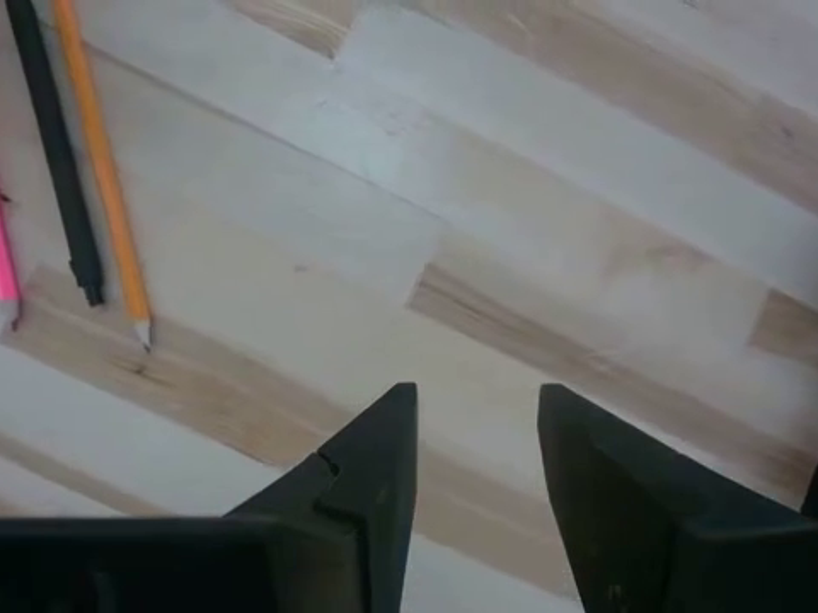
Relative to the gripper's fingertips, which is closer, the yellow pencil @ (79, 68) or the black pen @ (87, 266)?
black pen
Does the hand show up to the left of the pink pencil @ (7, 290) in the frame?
No.
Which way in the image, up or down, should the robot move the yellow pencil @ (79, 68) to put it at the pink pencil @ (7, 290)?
down
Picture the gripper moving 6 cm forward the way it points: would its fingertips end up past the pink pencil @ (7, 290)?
No.
